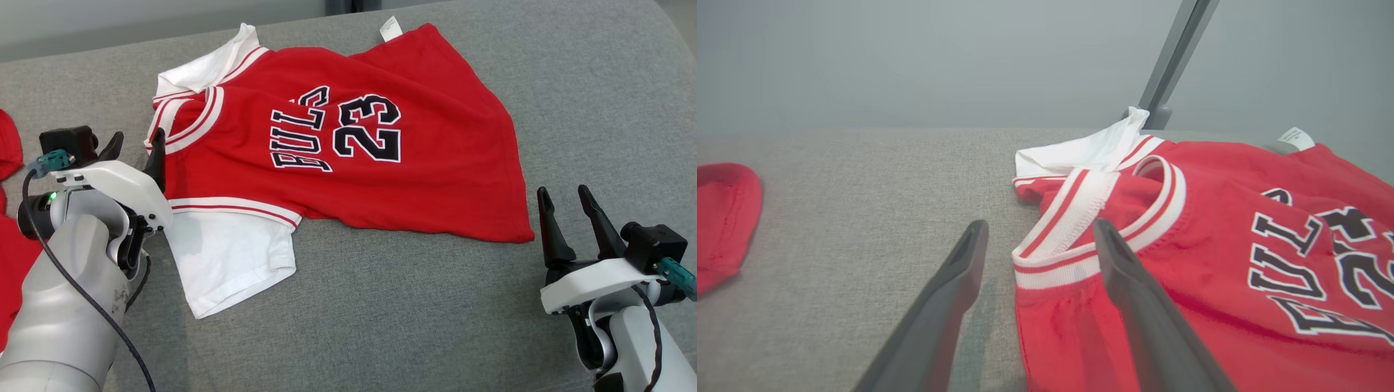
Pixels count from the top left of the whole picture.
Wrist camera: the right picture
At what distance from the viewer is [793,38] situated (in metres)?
0.35

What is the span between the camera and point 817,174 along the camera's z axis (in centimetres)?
19.1

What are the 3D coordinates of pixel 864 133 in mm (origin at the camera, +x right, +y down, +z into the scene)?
(-162, -65, 233)

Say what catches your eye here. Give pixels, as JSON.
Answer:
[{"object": "striped collar band", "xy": [1067, 239]}]

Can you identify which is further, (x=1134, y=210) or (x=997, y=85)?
(x=997, y=85)

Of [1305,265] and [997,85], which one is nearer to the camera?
[1305,265]

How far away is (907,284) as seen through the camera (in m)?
0.14

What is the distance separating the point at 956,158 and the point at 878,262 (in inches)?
3.99

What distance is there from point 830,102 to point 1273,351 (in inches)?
24.24

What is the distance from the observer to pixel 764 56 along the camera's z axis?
36.0cm

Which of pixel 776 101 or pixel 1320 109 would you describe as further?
pixel 1320 109

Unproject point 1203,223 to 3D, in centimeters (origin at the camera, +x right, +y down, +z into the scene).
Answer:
(8.8, 0.9, 14.8)

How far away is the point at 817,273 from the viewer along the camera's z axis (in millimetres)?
142

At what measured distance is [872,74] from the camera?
414mm

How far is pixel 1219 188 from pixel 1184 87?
49.3 cm

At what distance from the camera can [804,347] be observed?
118 millimetres

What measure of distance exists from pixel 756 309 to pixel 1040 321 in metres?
0.14

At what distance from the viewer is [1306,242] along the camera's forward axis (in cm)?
17.2
